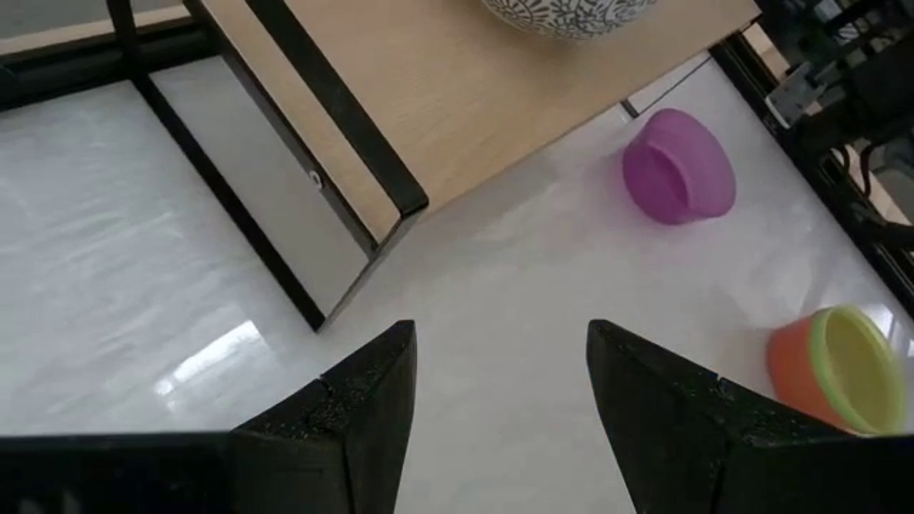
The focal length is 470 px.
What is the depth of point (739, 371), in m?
0.45
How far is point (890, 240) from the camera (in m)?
0.64
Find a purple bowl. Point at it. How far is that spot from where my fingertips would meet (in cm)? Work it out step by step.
Where the fingertips would meet: pixel (503, 343), depth ≈ 11.0 cm
Purple bowl: pixel (677, 170), depth ≈ 49.6 cm
Ahead = object depth - fingertip depth = 49.6 - 11.0 = 38.6 cm
Right of the fingertips ≈ 22.3 cm
Down from the fingertips ≈ -11.8 cm
Distance = √(ahead² + right² + down²) = √(38.6² + 22.3² + (-11.8)²) = 46.1 cm
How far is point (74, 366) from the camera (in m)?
0.23
